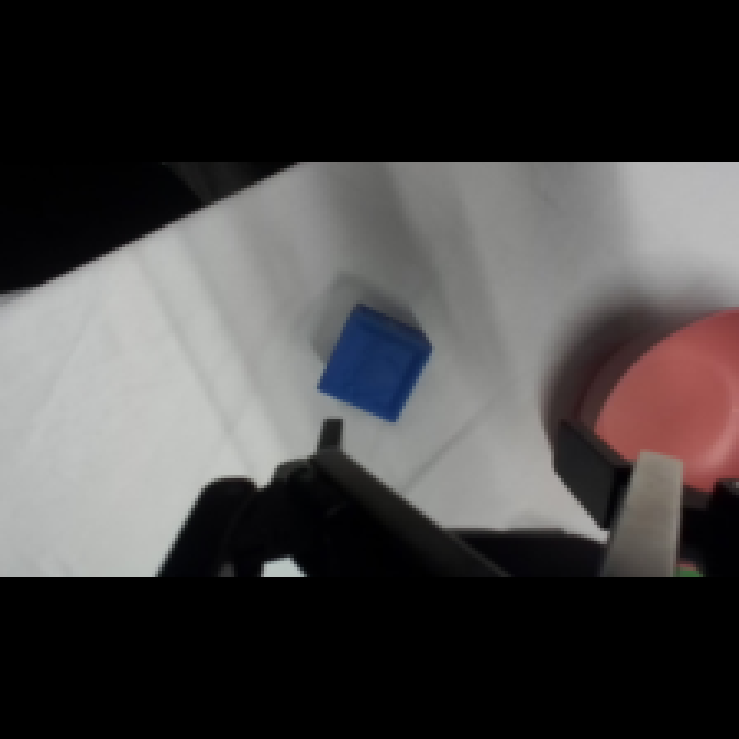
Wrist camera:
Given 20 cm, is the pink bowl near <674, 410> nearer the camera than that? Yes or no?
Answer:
no
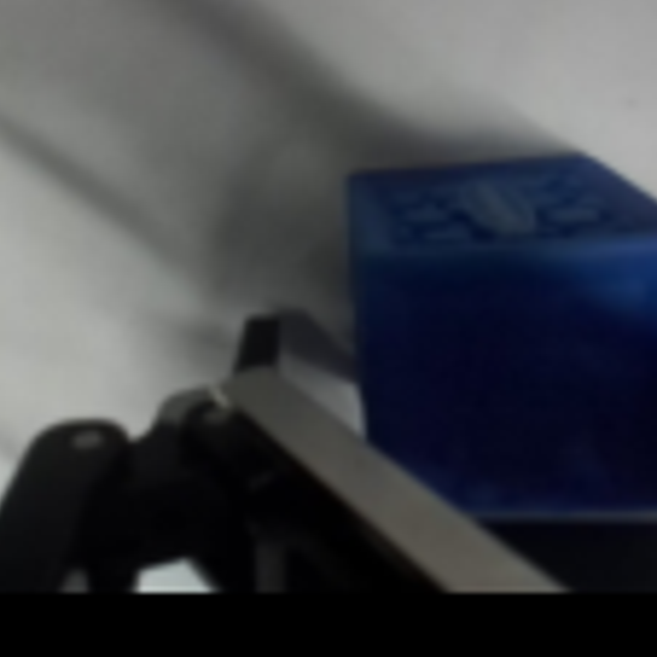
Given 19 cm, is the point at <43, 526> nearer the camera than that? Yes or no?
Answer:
yes
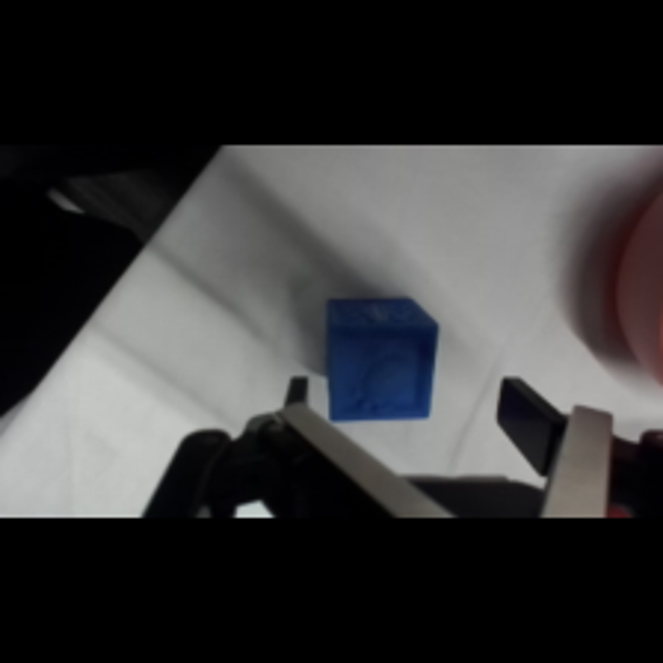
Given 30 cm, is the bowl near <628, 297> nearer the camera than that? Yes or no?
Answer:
yes
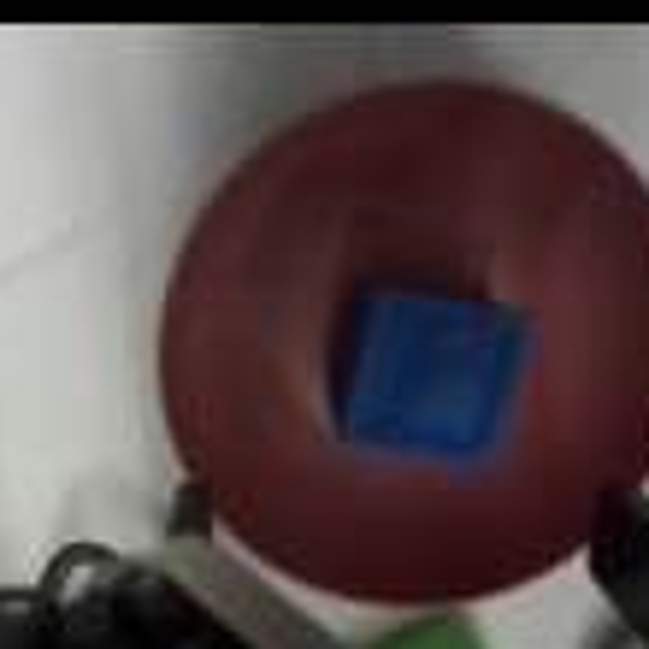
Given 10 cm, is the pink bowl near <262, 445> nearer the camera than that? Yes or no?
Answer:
no
